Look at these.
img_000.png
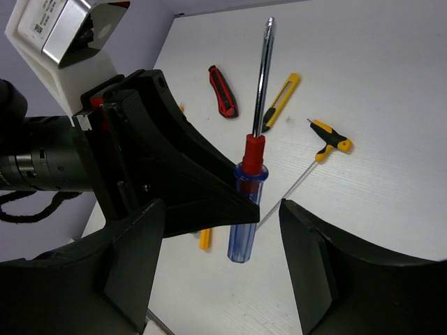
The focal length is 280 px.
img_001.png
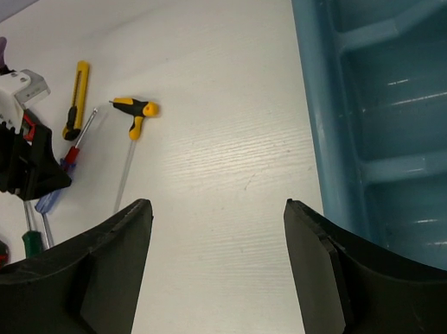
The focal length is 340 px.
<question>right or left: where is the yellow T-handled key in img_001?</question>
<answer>Left</answer>
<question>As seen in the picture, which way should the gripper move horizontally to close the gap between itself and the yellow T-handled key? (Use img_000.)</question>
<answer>Right</answer>
